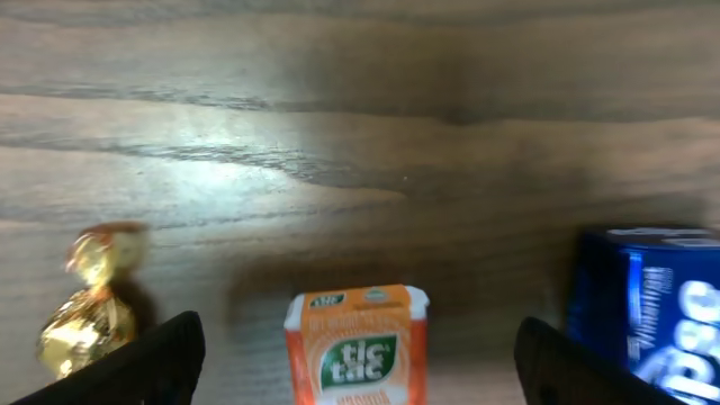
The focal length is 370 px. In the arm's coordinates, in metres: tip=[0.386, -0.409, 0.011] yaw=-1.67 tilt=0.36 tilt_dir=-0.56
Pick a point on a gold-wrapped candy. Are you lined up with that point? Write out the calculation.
Gold-wrapped candy: at (97, 298)
Going straight down, the gripper lands at: (353, 338)
Gap right in the image ~ -0.074 m
Gap up in the image ~ 0.006 m
Image right, in the arm's axes = (cos(yaw), sin(yaw)) = (cos(-1.67), sin(-1.67)) = (-0.099, -0.995)
Image up, in the arm's axes = (-sin(yaw), cos(yaw)) = (0.995, -0.099)
Move = gap right * image right + gap up * image up = -0.074 * (-0.099, -0.995) + 0.006 * (0.995, -0.099) = (0.013, 0.073) m
Goal = tip + move = (0.386, -0.409) + (0.013, 0.073) = (0.399, -0.336) m
Length of the move = sqrt(0.013**2 + 0.073**2) = 0.074 m
Lined up (within 0.02 m)? 0.074 >= 0.02, so no
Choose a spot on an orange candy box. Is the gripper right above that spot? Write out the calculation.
Orange candy box: at (360, 344)
Going straight down, the gripper lands at: (353, 338)
Gap right in the image ~ 0.002 m
Gap up in the image ~ -0.002 m
Image right, in the arm's axes = (cos(yaw), sin(yaw)) = (cos(-1.67), sin(-1.67)) = (-0.099, -0.995)
Image up, in the arm's axes = (-sin(yaw), cos(yaw)) = (0.995, -0.099)
Move = gap right * image right + gap up * image up = 0.002 * (-0.099, -0.995) + (-0.002) * (0.995, -0.099) = (-0.002, -0.002) m
Goal = tip + move = (0.386, -0.409) + (-0.002, -0.002) = (0.384, -0.411) m
Length of the move = sqrt((-0.002)**2 + (-0.002)**2) = 0.003 m
Lined up (within 0.02 m)? 0.003 < 0.02, so yes
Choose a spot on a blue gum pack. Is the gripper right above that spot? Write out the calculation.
Blue gum pack: at (651, 309)
Going straight down, the gripper lands at: (353, 338)
Gap right in the image ~ 0.079 m
Gap up in the image ~ 0.008 m
Image right, in the arm's axes = (cos(yaw), sin(yaw)) = (cos(-1.67), sin(-1.67)) = (-0.099, -0.995)
Image up, in the arm's axes = (-sin(yaw), cos(yaw)) = (0.995, -0.099)
Move = gap right * image right + gap up * image up = 0.079 * (-0.099, -0.995) + 0.008 * (0.995, -0.099) = (0.000, -0.079) m
Goal = tip + move = (0.386, -0.409) + (0.000, -0.079) = (0.386, -0.488) m
Length of the move = sqrt(0.000**2 + (-0.079)**2) = 0.079 m
Lined up (within 0.02 m)? 0.079 >= 0.02, so no
